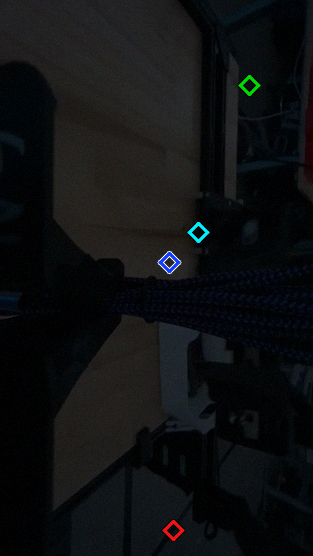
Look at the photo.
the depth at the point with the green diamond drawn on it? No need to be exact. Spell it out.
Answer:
One hundred eight inches.
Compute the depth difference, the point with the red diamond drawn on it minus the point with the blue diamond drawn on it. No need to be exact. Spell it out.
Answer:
Sixty-eight inches.
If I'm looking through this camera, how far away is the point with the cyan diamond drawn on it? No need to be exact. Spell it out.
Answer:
Twenty-two inches.
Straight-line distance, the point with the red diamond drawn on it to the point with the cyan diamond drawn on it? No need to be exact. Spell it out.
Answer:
One hundred five inches.
